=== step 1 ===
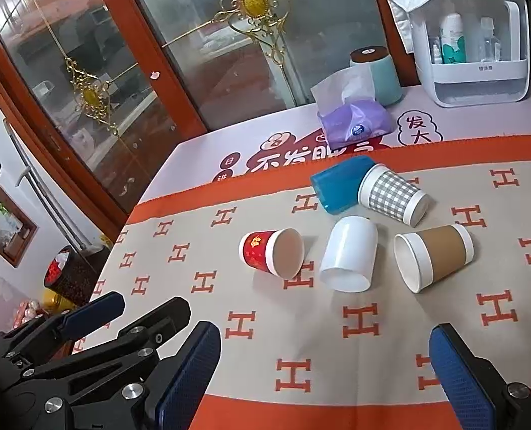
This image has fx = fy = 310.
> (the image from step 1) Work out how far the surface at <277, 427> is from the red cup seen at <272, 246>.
Best guess: 9.3 inches.
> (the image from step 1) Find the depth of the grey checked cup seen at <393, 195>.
Around 16.0 inches.
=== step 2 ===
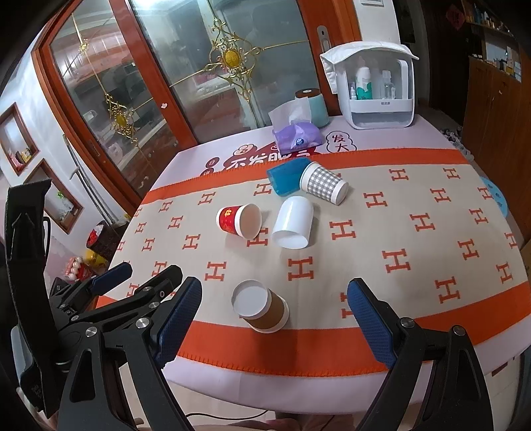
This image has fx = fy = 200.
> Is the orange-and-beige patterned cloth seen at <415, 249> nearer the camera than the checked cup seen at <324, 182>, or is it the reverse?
The orange-and-beige patterned cloth is closer to the camera.
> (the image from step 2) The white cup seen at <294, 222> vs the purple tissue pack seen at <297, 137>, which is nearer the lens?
The white cup is in front.
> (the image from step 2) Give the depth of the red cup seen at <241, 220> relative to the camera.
Maybe 15.4 inches.
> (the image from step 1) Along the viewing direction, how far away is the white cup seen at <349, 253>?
14.6 inches, roughly.
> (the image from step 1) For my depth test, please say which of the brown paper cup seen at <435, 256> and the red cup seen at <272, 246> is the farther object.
The red cup is the farther one.
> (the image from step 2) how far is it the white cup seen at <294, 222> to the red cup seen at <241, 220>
Just about 4.1 inches.
